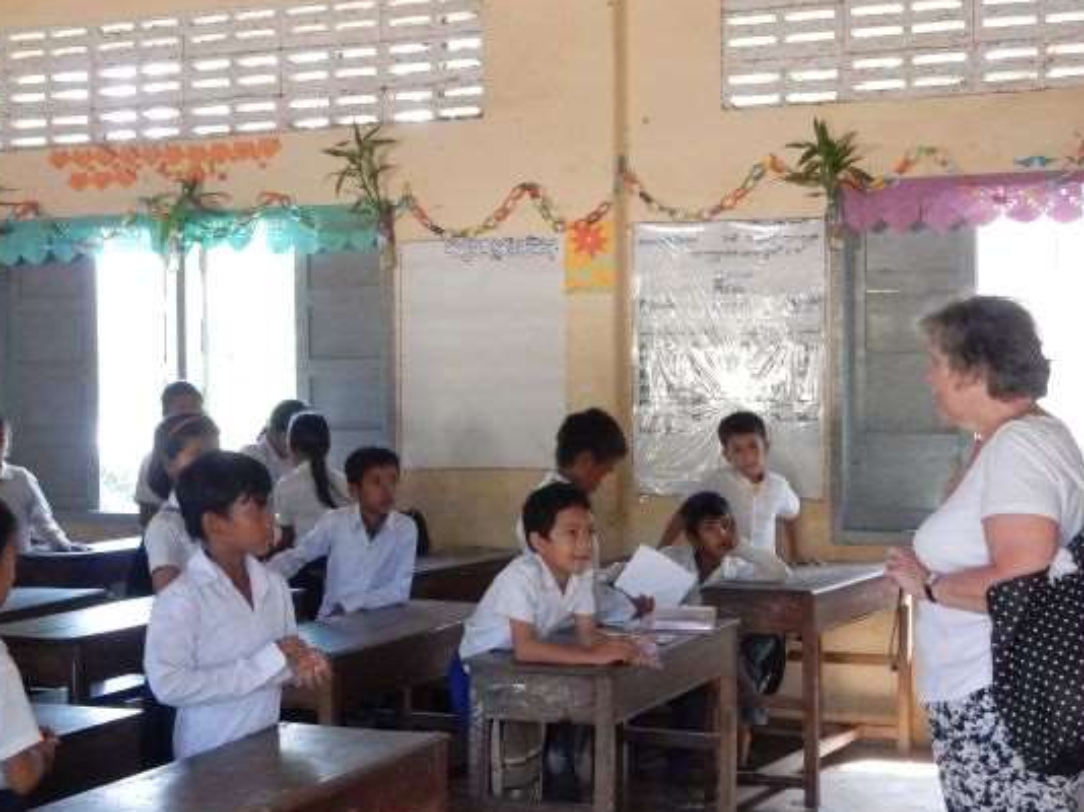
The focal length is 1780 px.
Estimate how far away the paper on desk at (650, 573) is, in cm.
512.5
